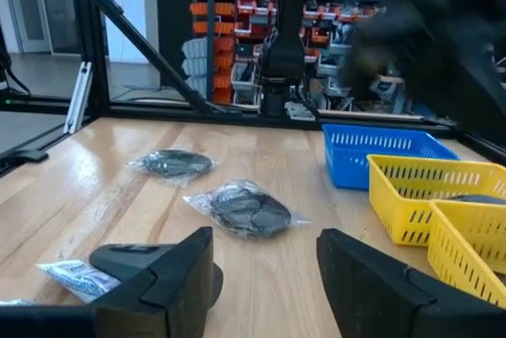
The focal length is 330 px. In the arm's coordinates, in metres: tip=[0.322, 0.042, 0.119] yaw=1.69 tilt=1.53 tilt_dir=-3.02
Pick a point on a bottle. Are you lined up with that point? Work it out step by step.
Bottle: at (126, 256)
Where the gripper would land, going straight down: below the picture
Error right in the picture ≈ -0.091 m
Error up in the picture ≈ 0.123 m
Picture right, in the arm's axes = (cos(yaw), sin(yaw)) = (cos(1.69), sin(1.69)) = (-0.119, 0.993)
Picture up, in the arm's axes = (-sin(yaw), cos(yaw)) = (-0.993, -0.119)
Move = error right × picture right + error up × picture up = -0.091 × (-0.119, 0.993) + 0.123 × (-0.993, -0.119) = (-0.111, -0.105) m
New position = tip + move = (0.322, 0.042) + (-0.111, -0.105) = (0.211, -0.063) m
Distance to move = √((-0.111)² + (-0.105)²) = 0.153 m
Lined up (within 0.02 m)? 0.153 ≥ 0.02, so no
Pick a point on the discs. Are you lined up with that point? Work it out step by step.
Discs: at (172, 160)
Where the gripper would land, going straight down: below the picture
Error right in the picture ≈ -0.098 m
Error up in the picture ≈ 0.379 m
Picture right, in the arm's axes = (cos(yaw), sin(yaw)) = (cos(1.69), sin(1.69)) = (-0.119, 0.993)
Picture up, in the arm's axes = (-sin(yaw), cos(yaw)) = (-0.993, -0.119)
Move = error right × picture right + error up × picture up = -0.098 × (-0.119, 0.993) + 0.379 × (-0.993, -0.119) = (-0.365, -0.142) m
New position = tip + move = (0.322, 0.042) + (-0.365, -0.142) = (-0.043, -0.100) m
Distance to move = √((-0.365)² + (-0.142)²) = 0.392 m
Lined up (within 0.02 m)? 0.392 ≥ 0.02, so no
